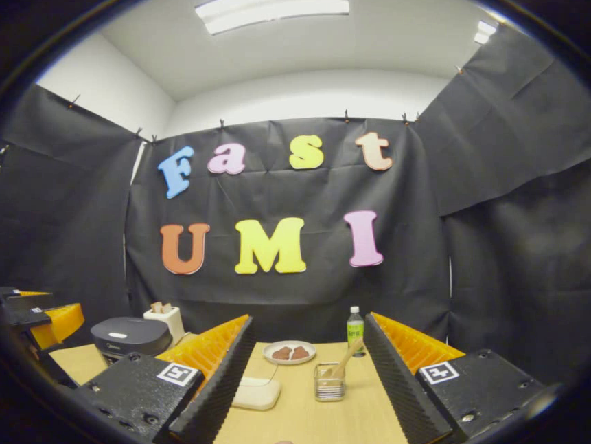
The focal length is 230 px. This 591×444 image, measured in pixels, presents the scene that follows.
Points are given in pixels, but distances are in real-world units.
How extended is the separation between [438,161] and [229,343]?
4.324ft

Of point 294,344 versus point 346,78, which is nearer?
point 294,344

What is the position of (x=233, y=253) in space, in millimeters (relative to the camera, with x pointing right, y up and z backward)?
(-319, -179, -1089)

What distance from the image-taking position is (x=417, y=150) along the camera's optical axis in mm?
1146

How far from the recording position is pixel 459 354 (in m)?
0.067

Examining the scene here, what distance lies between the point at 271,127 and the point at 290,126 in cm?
11.9

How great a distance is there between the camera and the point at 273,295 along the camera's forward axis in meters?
1.016

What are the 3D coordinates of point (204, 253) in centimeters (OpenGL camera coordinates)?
(-48.8, -18.7, -109.0)

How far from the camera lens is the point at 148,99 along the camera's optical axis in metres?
1.517

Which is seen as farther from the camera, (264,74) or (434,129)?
(264,74)

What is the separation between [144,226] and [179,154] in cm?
57.9

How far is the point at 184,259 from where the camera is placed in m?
1.085

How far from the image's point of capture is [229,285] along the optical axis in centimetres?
103.9

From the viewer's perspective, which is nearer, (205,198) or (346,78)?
(205,198)

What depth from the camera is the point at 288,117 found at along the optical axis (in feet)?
4.514

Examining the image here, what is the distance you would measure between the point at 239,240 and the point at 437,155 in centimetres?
121.9

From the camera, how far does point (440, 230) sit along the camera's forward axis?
98.7cm
